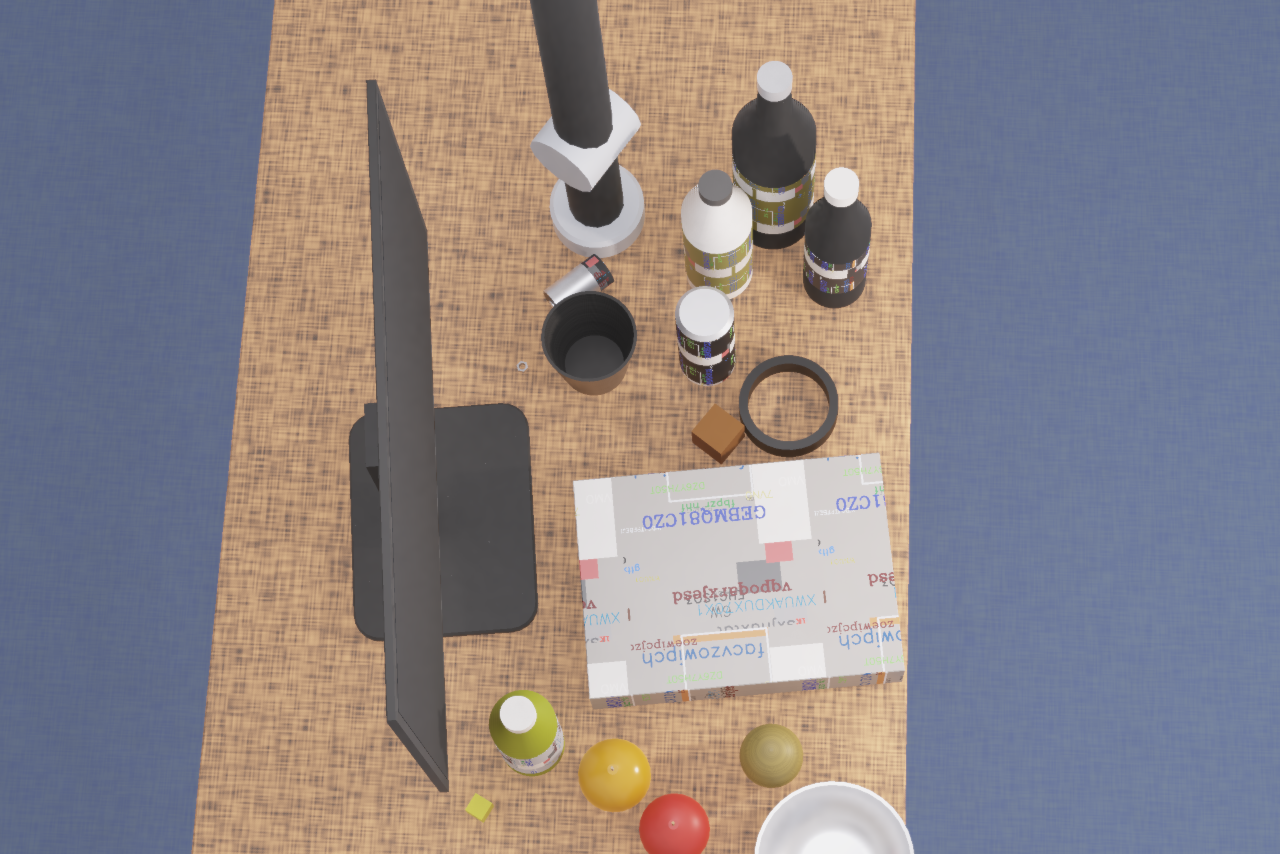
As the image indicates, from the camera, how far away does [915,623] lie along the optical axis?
2987 millimetres

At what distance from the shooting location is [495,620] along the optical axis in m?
2.29

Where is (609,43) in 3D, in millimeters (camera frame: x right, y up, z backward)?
(-30, 379, -2468)

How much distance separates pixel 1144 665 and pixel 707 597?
2.966 feet

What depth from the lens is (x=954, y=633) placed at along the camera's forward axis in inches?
117.38

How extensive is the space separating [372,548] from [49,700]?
2.834 feet

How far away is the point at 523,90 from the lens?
2457 mm

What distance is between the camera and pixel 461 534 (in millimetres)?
2313

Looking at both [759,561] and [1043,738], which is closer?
[759,561]

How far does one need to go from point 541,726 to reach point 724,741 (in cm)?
19.6

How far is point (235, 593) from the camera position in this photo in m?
2.32

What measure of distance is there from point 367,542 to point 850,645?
18.01 inches

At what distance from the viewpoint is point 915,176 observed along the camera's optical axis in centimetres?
316.1

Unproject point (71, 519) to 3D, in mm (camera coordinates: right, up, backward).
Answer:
(-700, -114, -3076)

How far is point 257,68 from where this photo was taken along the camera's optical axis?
3250 millimetres

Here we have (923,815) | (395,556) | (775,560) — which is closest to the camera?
(395,556)

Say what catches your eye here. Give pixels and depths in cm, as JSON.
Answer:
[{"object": "can", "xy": [705, 335], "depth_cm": 222.9}, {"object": "bottle", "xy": [837, 242], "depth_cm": 222.8}]
